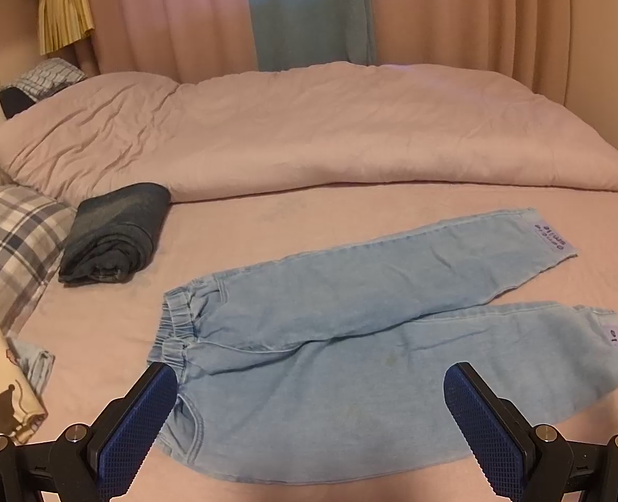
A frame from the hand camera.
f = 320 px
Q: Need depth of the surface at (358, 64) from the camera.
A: around 97.1 centimeters
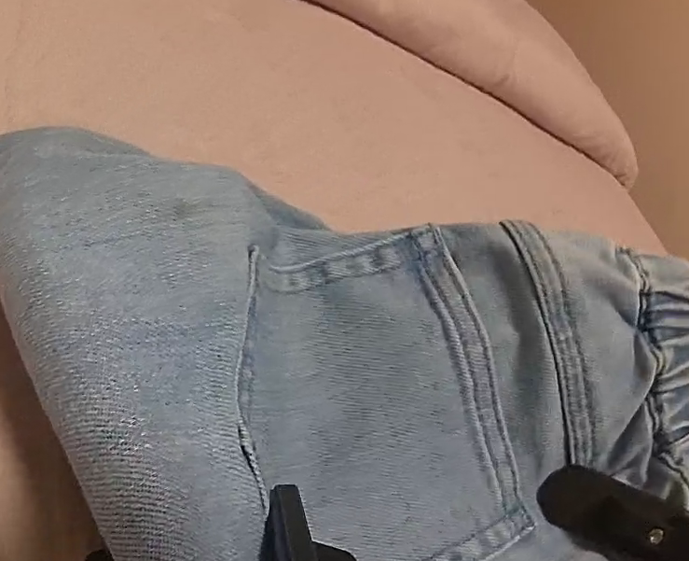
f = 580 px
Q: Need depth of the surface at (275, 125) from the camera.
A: around 29.9 centimeters
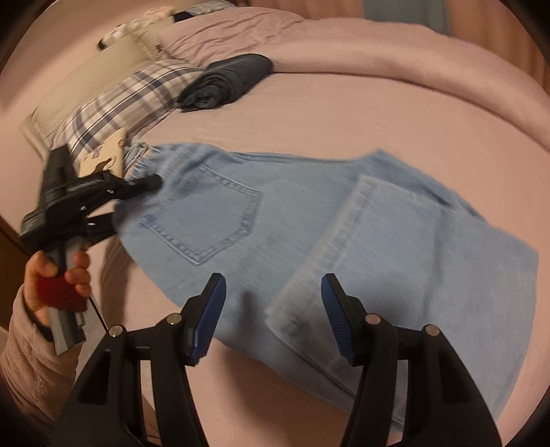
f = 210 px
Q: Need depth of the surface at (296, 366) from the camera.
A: around 10.6 centimeters
